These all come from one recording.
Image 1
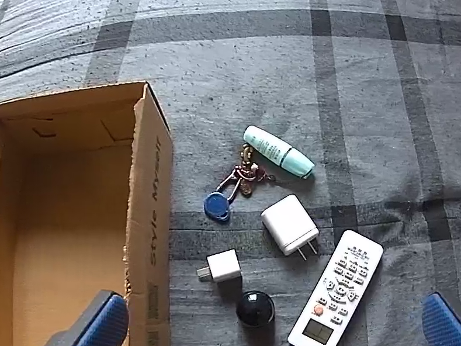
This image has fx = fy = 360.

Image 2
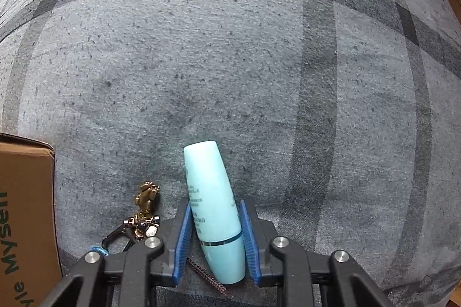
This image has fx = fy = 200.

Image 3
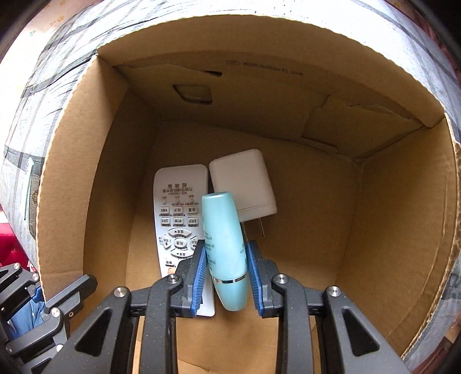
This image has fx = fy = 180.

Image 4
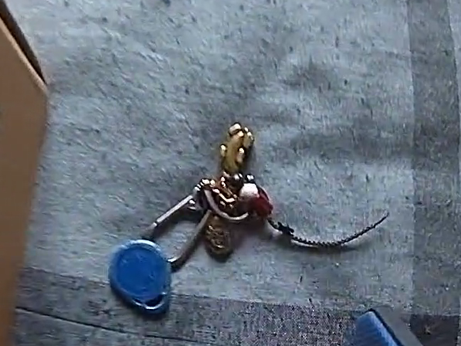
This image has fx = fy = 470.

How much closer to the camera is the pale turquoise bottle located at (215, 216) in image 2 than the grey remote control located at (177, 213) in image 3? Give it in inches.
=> 1.2 inches.
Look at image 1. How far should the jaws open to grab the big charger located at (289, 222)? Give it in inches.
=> Approx. 1.8 inches.
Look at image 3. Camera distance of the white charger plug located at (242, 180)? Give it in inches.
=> Approx. 5.0 inches.
